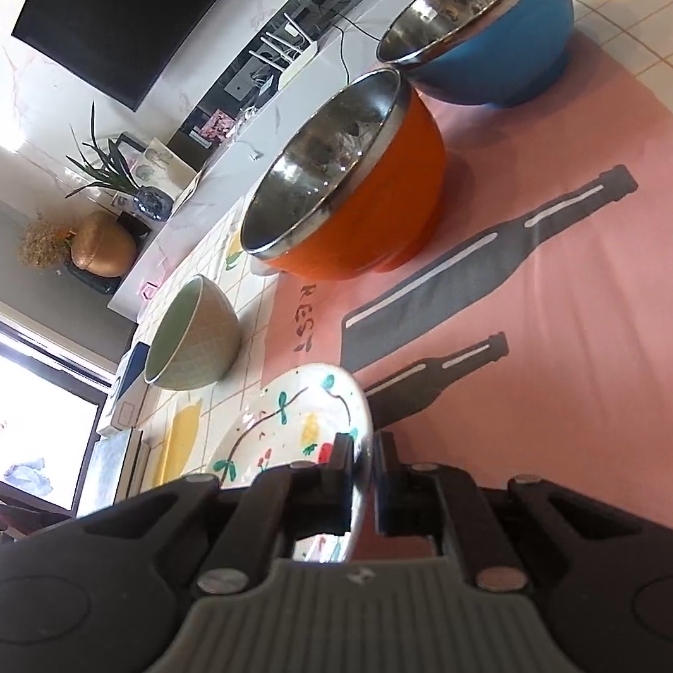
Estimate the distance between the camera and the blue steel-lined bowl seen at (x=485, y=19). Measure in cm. 18.0
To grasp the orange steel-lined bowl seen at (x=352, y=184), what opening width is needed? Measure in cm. 10.7
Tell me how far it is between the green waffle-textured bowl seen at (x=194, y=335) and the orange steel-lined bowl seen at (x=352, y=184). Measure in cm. 18.5
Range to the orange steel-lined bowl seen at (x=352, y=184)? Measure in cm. 19.2
